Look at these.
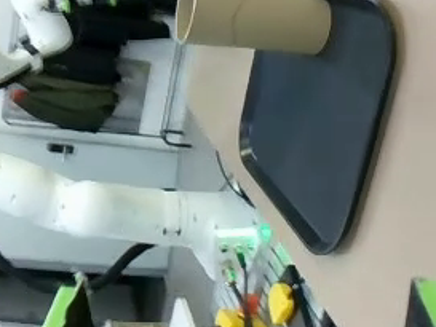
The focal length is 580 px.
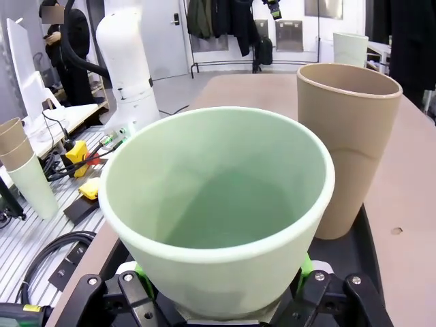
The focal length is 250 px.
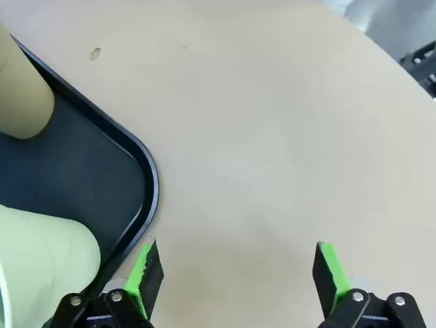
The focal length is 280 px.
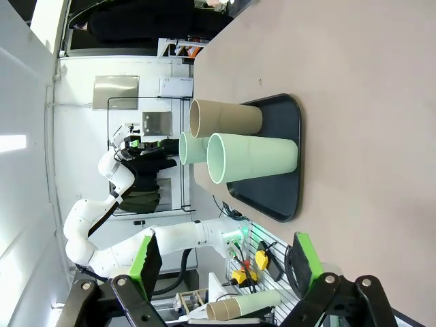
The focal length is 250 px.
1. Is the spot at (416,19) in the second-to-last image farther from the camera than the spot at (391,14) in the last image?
yes
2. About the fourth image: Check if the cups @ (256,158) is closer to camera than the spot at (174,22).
yes
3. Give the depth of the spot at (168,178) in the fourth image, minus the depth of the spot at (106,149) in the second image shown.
3.70 meters
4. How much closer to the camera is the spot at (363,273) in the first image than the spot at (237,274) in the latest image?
0.41 meters
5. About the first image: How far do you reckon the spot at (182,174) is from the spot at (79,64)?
about 1.20 meters
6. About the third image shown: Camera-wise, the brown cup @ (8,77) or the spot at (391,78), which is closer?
the brown cup @ (8,77)
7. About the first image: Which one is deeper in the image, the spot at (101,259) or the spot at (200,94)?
the spot at (101,259)
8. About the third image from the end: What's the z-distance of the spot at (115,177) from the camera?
about 0.09 meters
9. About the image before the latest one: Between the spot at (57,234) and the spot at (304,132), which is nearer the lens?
the spot at (57,234)
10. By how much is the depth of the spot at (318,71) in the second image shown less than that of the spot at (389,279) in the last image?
0.07 meters
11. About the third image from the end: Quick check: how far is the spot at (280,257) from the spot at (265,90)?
about 0.59 meters
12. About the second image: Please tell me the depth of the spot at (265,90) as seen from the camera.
about 0.60 meters
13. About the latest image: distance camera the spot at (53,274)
about 2.97 meters
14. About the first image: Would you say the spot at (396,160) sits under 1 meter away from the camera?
yes
